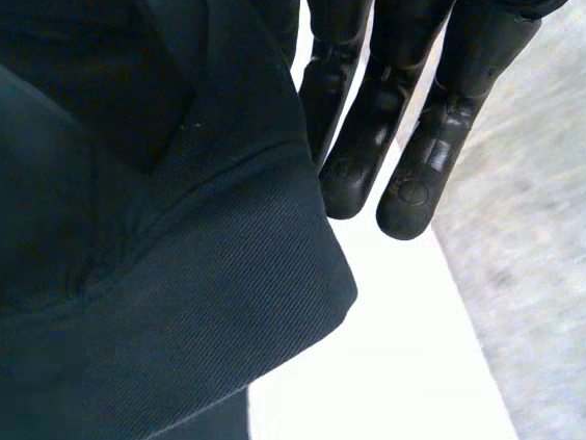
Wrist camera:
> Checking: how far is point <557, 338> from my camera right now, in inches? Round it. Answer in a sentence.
In this image, the depth of point <557, 338> is roughly 23 in.
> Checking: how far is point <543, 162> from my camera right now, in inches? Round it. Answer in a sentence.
In this image, the depth of point <543, 162> is roughly 23 in.
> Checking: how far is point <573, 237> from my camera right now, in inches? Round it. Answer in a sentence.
In this image, the depth of point <573, 237> is roughly 22 in.
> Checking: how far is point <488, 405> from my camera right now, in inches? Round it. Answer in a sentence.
In this image, the depth of point <488, 405> is roughly 23 in.
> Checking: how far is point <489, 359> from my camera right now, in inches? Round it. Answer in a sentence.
In this image, the depth of point <489, 359> is roughly 25 in.
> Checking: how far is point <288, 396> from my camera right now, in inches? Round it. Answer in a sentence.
In this image, the depth of point <288, 396> is roughly 12 in.
